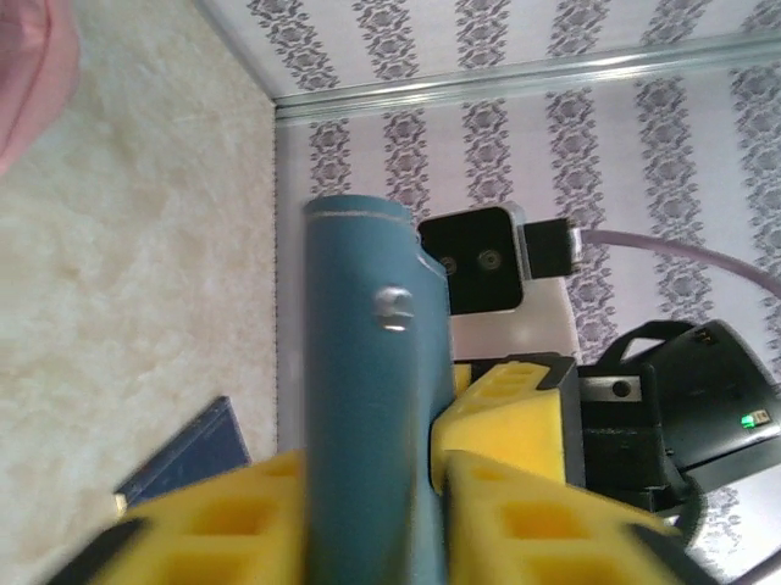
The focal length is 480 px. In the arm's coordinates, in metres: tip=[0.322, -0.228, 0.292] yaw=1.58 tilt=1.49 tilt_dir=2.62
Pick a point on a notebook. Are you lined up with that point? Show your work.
Notebook: pixel (366, 366)
Spot straight below the gripper: left of the image
Gap right in the image ≈ -0.032 m (measured in the arm's xy plane; from this camera angle, the point appears right of the landing spot)
Gap up in the image ≈ 0.008 m
Image right, in the arm's axes = (cos(yaw), sin(yaw)) = (cos(1.58), sin(1.58)) = (-0.009, 1.000)
Image up, in the arm's axes = (-sin(yaw), cos(yaw)) = (-1.000, -0.009)
Move = gap right · image right + gap up · image up = -0.032 · (-0.009, 1.000) + 0.008 · (-1.000, -0.009) = (-0.008, -0.032) m
New position = tip + move = (0.322, -0.228) + (-0.008, -0.032) = (0.314, -0.260) m
Distance to move = √((-0.008)² + (-0.032)²) = 0.033 m
Lined up (within 0.02 m)? 0.033 ≥ 0.02, so no
